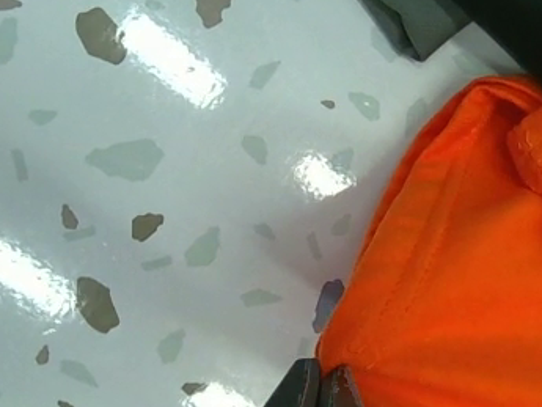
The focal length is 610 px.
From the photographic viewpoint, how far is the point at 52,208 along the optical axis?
222 millimetres

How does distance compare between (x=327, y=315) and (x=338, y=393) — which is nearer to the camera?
(x=338, y=393)

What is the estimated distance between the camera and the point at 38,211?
0.221 m

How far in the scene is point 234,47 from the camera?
0.225 metres

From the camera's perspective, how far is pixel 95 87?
22.1cm

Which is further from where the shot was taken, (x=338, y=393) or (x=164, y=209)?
(x=164, y=209)

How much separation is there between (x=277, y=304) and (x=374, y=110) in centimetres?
8.1

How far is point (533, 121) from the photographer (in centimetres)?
20.8

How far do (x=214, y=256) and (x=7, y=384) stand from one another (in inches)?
3.34

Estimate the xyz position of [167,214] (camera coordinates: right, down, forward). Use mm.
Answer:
(-36, 4, 225)

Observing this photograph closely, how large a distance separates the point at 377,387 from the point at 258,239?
0.228ft

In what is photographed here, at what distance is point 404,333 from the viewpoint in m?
0.214

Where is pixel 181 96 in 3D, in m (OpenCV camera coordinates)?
(-0.030, -0.036, 0.224)

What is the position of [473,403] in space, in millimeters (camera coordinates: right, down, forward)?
(76, 75, 218)

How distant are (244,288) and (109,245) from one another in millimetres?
50

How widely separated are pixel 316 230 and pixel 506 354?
8.7cm

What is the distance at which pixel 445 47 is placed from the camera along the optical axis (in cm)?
23.2

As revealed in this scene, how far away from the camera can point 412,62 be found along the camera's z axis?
0.231 m

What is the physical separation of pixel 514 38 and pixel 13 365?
0.207m

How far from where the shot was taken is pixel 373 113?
23.1 centimetres
